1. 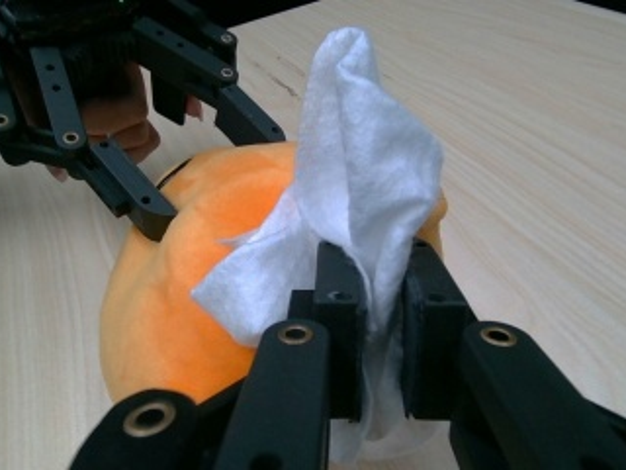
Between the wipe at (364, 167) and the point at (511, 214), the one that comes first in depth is the wipe at (364, 167).
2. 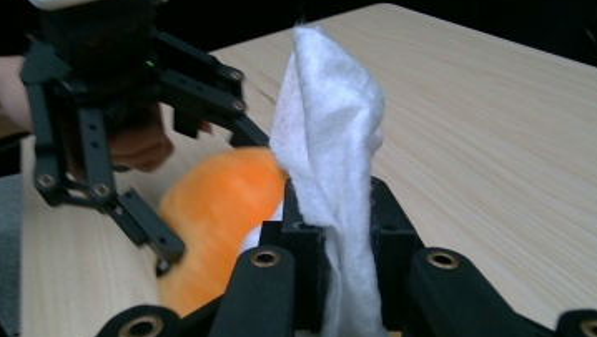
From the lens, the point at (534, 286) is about 22.0 cm away.
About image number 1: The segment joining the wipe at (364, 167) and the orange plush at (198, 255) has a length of 5.2 cm.
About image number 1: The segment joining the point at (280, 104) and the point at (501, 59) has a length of 20.4 cm.
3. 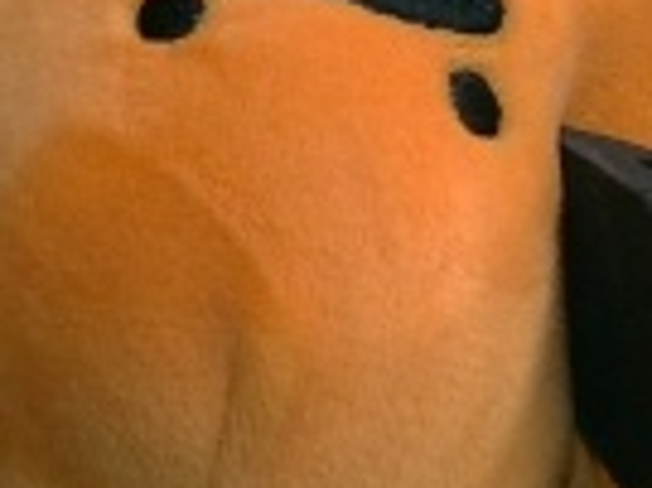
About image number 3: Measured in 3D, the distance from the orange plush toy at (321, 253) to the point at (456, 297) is 1.1 cm.
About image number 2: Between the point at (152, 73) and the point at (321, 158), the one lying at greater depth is the point at (152, 73).
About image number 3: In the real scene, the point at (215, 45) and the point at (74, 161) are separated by 1.4 cm, point to point.
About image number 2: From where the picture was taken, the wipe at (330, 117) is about 8.4 cm away.
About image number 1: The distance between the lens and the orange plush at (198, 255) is 11.1 cm.
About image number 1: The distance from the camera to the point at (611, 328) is 18.8 cm.
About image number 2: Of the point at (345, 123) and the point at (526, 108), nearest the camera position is the point at (345, 123).
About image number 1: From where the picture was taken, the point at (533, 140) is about 29.0 cm away.
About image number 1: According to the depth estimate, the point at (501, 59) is 37.8 cm from the camera.
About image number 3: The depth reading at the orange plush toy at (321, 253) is 7.9 cm.
